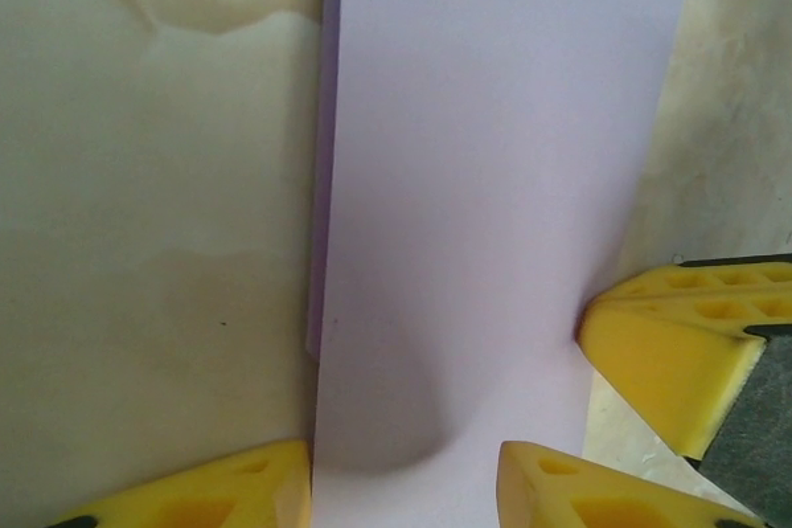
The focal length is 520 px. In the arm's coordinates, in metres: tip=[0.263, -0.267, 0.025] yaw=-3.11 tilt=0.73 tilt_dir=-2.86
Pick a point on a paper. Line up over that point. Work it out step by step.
Paper: at (488, 192)
Spot straight below the gripper: (365, 437)
Gap right in the picture ≈ 0.030 m
Gap up in the picture ≈ 0.045 m
Picture right, in the arm's axes = (cos(yaw), sin(yaw)) = (cos(-3.11), sin(-3.11)) = (-1.000, -0.032)
Picture up, in the arm's axes = (-sin(yaw), cos(yaw)) = (0.032, -1.000)
Move = gap right × picture right + gap up × picture up = 0.030 × (-1.000, -0.032) + 0.045 × (0.032, -1.000) = (-0.029, -0.046) m
Target = tip + move = (0.263, -0.267) + (-0.029, -0.046) = (0.234, -0.313) m
Distance to move = √((-0.029)² + (-0.046)²) = 0.054 m
Already lined up (within 0.02 m)? 0.054 ≥ 0.02, so no
